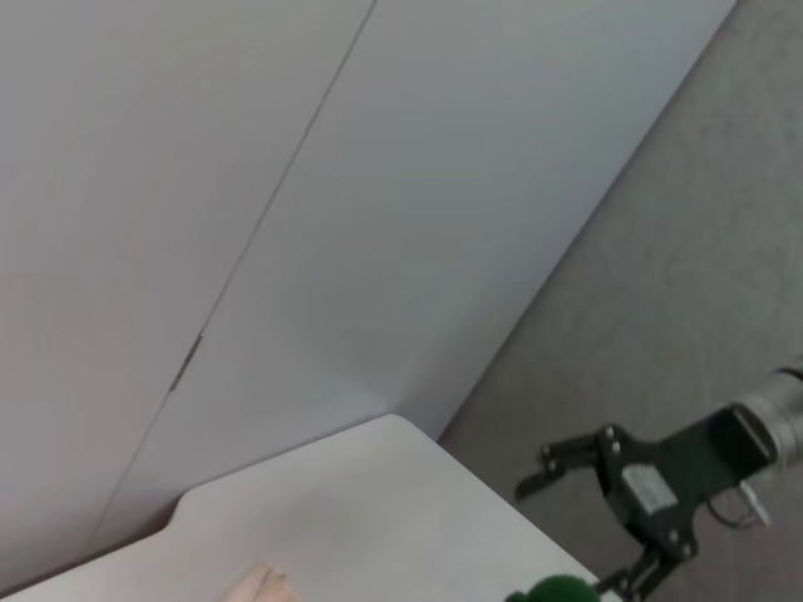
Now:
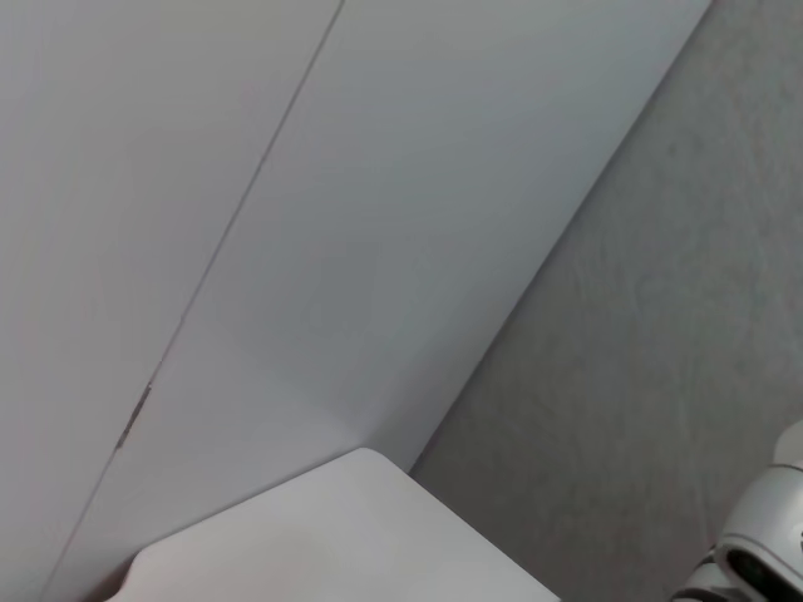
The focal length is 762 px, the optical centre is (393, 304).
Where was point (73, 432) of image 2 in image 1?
[133, 372]
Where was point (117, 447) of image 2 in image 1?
[170, 389]
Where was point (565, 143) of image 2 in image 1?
[595, 123]
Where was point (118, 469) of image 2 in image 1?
[170, 411]
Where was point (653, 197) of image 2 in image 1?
[682, 179]
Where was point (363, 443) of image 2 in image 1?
[390, 410]
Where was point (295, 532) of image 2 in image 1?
[327, 485]
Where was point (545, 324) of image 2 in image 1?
[572, 302]
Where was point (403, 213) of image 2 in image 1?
[436, 185]
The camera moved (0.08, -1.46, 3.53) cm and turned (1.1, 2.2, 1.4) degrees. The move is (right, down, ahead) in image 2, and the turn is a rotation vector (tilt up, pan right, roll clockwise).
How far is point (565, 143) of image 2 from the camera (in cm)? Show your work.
In image 1: (595, 123)
Lens distortion: small
Corrected for the turn = (595, 123) rotated by (-1.1, -2.2, -1.4) degrees = (559, 136)
Parallax in y = 136 - 143 = -7 px, too small to triangulate
Estimated depth ~ 81.3 cm
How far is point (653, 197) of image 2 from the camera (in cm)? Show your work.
In image 1: (682, 179)
Lens distortion: small
Corrected for the turn = (682, 179) rotated by (-1.1, -2.2, -1.4) degrees = (645, 189)
Parallax in x = 645 - 653 = -8 px, too small to triangulate
Estimated depth ~ 102.9 cm
